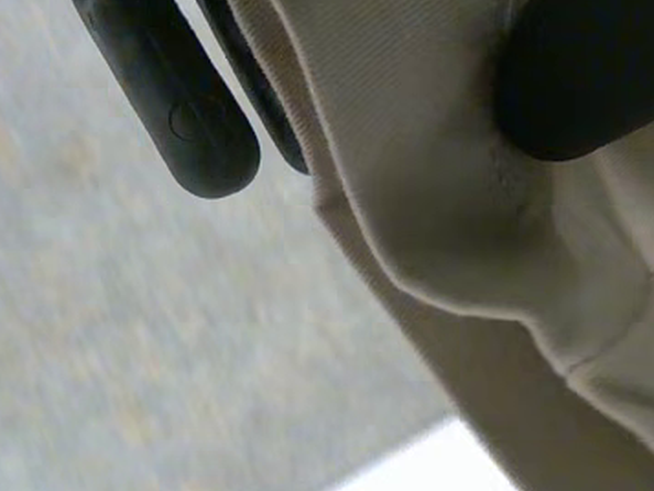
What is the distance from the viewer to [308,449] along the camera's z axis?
2.455 ft

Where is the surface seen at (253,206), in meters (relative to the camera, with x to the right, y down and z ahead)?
(-0.072, -0.040, 0.732)

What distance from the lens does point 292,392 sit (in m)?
0.744

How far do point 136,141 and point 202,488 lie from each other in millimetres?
341

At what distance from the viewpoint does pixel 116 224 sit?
0.712m

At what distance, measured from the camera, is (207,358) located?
2.394 feet

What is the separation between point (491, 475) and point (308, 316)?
0.236 meters

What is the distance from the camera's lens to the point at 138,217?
714 mm

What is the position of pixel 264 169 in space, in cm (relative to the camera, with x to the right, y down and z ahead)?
(-6.2, -7.7, 73.3)

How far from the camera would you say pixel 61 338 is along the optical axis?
0.708m

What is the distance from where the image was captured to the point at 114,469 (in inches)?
28.34

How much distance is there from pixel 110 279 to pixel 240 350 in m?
0.142

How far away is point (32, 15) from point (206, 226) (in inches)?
10.09

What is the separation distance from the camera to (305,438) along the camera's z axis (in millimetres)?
747

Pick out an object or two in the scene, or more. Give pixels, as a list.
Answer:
- cloth (420, 103)
